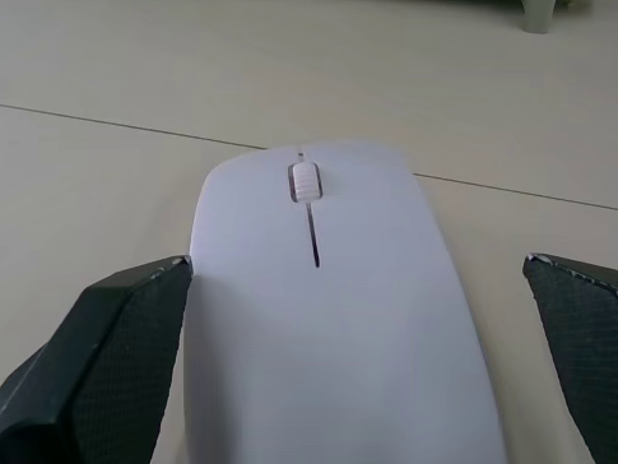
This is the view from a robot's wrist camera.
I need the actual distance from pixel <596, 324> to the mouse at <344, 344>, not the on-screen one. 4.0 cm
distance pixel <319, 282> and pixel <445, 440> 3.5 cm
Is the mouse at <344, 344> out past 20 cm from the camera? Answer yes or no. no
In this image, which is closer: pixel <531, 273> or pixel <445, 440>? pixel <445, 440>
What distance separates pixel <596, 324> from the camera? 7.5 cm
